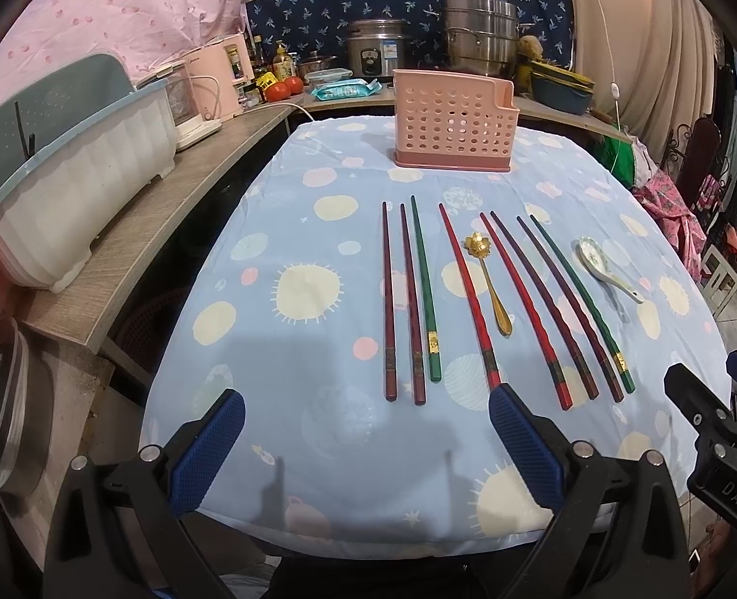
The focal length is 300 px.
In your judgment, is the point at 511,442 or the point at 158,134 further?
the point at 158,134

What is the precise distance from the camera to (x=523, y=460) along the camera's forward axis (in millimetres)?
80

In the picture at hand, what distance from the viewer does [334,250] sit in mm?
301

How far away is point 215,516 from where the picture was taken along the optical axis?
5.73 inches

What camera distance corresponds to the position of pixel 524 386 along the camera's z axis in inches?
7.66

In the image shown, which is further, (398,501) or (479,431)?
(479,431)

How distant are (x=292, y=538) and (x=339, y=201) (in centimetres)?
35.0

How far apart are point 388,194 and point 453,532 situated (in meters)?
0.358

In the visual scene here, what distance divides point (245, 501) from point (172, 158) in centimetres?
56.0

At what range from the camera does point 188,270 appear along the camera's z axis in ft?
2.070

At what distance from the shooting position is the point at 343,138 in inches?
19.73

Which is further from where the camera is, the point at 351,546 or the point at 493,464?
the point at 493,464

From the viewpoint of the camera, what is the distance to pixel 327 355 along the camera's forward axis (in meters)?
0.226

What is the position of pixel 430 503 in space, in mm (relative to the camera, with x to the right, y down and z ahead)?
(39, 127, 151)

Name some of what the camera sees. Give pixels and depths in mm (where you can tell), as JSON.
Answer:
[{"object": "pink perforated utensil holder", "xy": [454, 126], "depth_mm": 358}, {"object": "blue spotted tablecloth", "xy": [291, 355], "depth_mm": 228}, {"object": "gold flower spoon", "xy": [490, 282], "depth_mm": 263}, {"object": "pink appliance", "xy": [223, 78], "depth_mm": 559}, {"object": "white ceramic spoon", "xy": [607, 270], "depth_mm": 262}, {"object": "white dish rack", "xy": [72, 180]}]

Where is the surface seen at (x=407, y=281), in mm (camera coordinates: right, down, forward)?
(35, -17, 269)

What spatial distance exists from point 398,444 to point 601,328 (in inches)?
8.41

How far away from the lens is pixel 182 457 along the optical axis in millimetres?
64
